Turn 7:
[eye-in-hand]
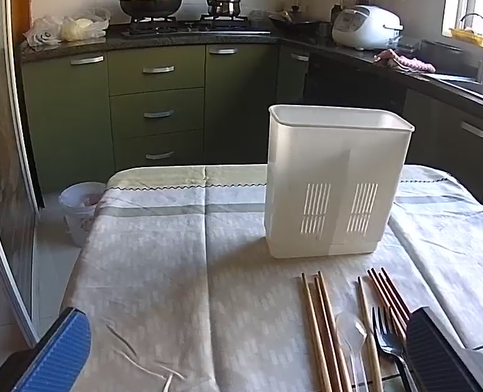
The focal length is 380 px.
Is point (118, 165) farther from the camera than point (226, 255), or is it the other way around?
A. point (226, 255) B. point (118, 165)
B. point (118, 165)
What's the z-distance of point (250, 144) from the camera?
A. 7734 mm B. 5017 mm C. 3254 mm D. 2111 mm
D. 2111 mm
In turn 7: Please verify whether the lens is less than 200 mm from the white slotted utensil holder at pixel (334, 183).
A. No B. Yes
A. No
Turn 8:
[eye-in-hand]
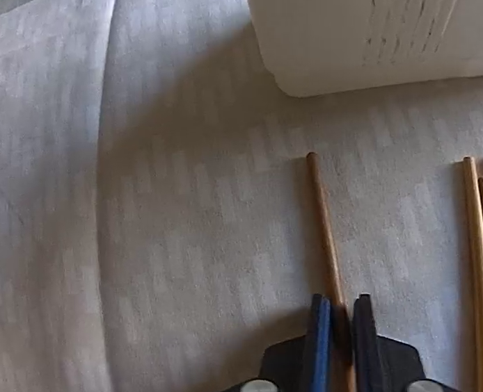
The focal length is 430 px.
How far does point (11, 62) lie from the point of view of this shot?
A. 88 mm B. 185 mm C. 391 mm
B. 185 mm
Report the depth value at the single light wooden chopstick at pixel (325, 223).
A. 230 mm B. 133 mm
B. 133 mm
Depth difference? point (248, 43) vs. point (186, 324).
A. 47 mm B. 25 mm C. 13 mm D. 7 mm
B. 25 mm
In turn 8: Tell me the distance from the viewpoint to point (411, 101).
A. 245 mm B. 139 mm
B. 139 mm
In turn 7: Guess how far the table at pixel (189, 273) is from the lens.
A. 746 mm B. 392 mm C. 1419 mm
B. 392 mm
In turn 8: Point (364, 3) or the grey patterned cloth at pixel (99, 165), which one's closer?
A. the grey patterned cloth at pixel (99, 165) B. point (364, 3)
B. point (364, 3)
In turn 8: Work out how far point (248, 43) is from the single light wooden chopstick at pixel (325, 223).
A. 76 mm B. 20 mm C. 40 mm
A. 76 mm
